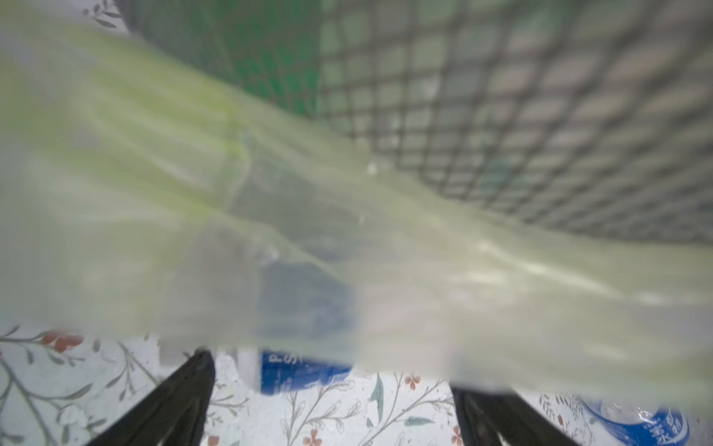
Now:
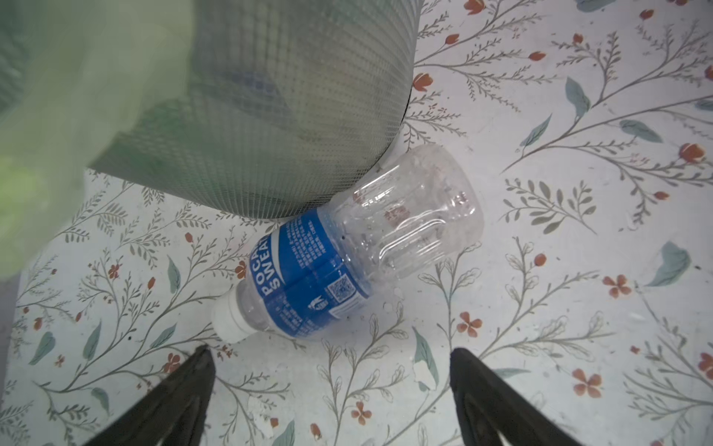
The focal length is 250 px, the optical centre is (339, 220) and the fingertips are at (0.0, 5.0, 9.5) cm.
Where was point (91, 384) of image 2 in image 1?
out of view
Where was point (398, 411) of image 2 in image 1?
[344, 442]
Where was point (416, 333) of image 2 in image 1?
[378, 377]
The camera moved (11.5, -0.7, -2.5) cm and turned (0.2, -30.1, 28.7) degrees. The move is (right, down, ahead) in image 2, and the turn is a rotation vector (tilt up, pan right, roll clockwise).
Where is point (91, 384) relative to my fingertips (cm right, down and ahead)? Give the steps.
Match in image 1: out of view, so can't triangulate
Depth by eye ~ 21.7 cm
Right of the camera ~ -21.7 cm
Down from the camera ~ 13.4 cm
From the fingertips = (right, down, depth) - fingertips = (-21.7, 13.4, 21.7) - (0.0, 5.0, 9.5) = (-21.7, 8.4, 12.2) cm
If I closed now, would that point be between the fingertips? no
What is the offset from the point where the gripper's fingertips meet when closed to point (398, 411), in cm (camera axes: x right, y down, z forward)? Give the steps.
Match in image 1: (344, 442)
Lens distortion: small
With the camera's turn undone = (344, 442) rotated by (-0.2, 30.1, -28.7) degrees = (642, 438)
Parallax in x = 642 - 398 = 244 px
Pixels from centre = 642 - 339 = 303 px
Depth = (focal length * move right - pixels from centre * move ahead) / parallax = (250 * 11.5 - 303 * (-2.5)) / 244 = (2875 - (-757.5)) / 244 = 3632.5 / 244 = 14.9 cm
Right of the camera ~ 3.6 cm
Down from the camera ~ 10.7 cm
From the fingertips = (right, down, depth) - fingertips = (3.6, 10.7, 14.9) - (0.0, 5.0, 9.5) = (3.6, 5.7, 5.4) cm
If I closed now, would that point be between the fingertips? no
